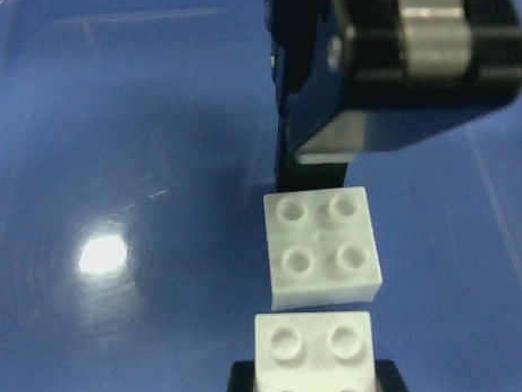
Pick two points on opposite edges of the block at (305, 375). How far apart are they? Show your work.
Actual span ≈ 3.1 cm
Endpoints: (255, 377), (373, 374)
Span in the image = √((373 − 255)² + (377 − 374)²) = 118 px
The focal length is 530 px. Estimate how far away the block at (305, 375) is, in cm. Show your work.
Depth = focal length × actual span / span in the image = 530 × 3.1 / 118 = 13.9 cm
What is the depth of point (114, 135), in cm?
19.7
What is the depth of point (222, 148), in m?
0.193
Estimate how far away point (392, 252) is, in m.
0.174
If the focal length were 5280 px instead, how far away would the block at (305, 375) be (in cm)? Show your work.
Depth = focal length × actual span / span in the image = 5280 × 3.1 / 118 = 138.7 cm
